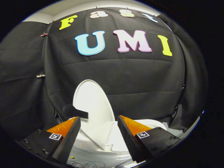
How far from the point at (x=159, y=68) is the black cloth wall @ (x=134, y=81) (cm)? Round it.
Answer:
34 cm
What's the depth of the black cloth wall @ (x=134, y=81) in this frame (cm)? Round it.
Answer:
75 cm
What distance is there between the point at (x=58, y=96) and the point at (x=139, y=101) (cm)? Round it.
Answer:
98 cm
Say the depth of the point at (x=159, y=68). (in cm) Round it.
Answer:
70 cm
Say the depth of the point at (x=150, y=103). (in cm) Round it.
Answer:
79 cm
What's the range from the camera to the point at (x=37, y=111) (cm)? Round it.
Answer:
58 cm
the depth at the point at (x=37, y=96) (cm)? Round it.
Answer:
61 cm
